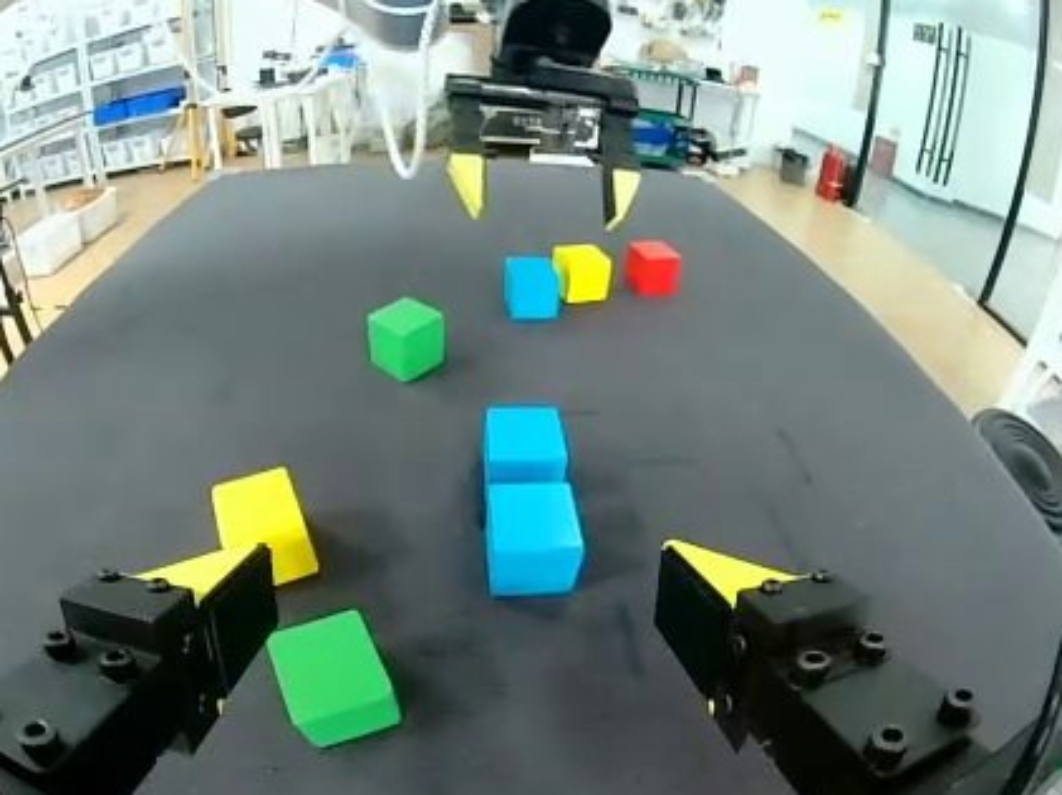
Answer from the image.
In this photo, which edge of the blue cube at pixel column 533, row 526 faces toward the yellow cube at pixel column 258, row 513: left or right? Left.
Someone says the green cube at pixel column 336, row 690 is farther from the camera than the red cube at pixel column 652, row 261. Are they right? No.
If image x increased to the left instead, would the x of the red cube at pixel column 652, row 261 minus the x of the green cube at pixel column 336, row 690 be positive or negative? Negative.
If the arm on the image's left takes whichever of the two is further left, which does it take, the red cube at pixel column 652, row 261 or the yellow cube at pixel column 258, row 513? The yellow cube.
If the photo is rotated 180 degrees, on which side of the blue cube at pixel column 533, row 526 does the green cube at pixel column 336, row 690 appear, left or right? Right.
Which of the blue cube at pixel column 533, row 526 or the red cube at pixel column 652, row 261 sits with a smaller gap to the image's upper border? The red cube.
